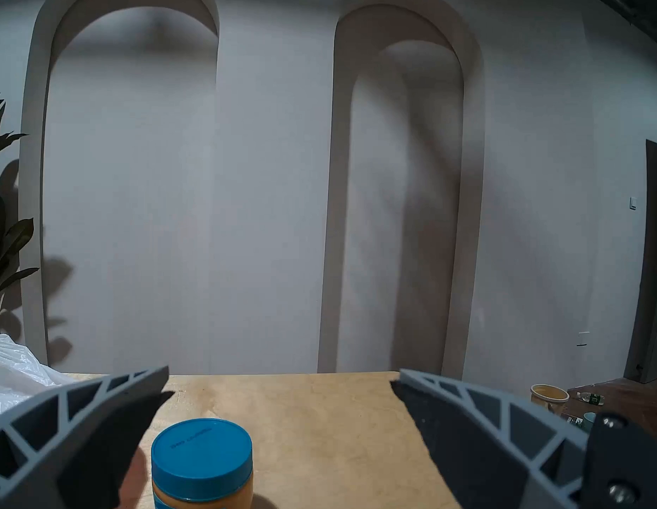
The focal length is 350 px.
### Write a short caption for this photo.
A blue-lidded jar stands on a wooden table between open gripper fingers, facing a pale wall with arched niches.

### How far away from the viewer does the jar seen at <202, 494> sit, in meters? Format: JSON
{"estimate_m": 0.19}

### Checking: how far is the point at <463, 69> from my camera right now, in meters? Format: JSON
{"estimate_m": 1.89}

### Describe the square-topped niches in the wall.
The niches have arched tops, not square ones.

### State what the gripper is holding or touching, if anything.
The gripper's fingers are open and it isn't holding anything.

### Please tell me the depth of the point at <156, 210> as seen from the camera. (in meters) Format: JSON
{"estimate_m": 1.49}

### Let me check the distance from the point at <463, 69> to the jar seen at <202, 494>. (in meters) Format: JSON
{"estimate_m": 2.22}

